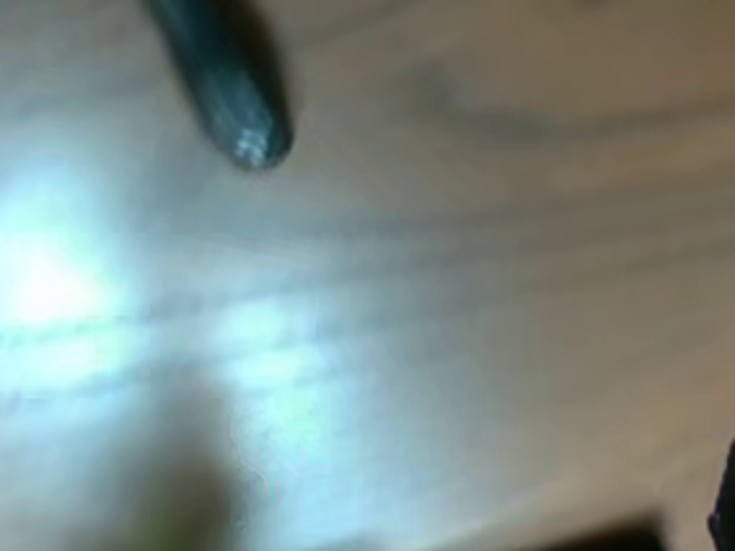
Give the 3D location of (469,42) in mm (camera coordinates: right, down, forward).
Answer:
(28, -64, 227)

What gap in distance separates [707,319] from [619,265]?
0.138ft

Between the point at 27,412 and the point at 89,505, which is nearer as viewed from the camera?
the point at 27,412

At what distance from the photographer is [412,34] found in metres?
0.223

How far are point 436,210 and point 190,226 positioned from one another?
0.072 metres

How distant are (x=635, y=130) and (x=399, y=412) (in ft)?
0.384

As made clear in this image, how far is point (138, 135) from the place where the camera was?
222mm

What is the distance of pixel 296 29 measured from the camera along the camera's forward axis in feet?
0.709

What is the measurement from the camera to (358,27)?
219 millimetres

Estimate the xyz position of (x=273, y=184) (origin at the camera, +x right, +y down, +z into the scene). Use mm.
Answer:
(-27, -26, 237)

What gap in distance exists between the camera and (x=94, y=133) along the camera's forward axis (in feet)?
0.720

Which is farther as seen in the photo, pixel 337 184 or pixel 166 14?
pixel 337 184

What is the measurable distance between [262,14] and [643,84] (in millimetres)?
112

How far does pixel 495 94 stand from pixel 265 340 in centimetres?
10.1

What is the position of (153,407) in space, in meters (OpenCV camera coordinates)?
(-0.068, 0.041, 0.266)

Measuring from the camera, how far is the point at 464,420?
0.293 meters

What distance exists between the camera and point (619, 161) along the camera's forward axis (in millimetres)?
255

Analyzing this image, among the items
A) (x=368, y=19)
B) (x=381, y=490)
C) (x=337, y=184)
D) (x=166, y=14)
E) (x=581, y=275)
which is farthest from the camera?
(x=381, y=490)

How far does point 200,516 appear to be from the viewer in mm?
292

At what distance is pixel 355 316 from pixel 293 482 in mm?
67

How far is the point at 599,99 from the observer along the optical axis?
0.244 meters

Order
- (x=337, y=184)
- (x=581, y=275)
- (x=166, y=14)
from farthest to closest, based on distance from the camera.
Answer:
(x=581, y=275) → (x=337, y=184) → (x=166, y=14)

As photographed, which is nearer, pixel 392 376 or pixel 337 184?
pixel 337 184
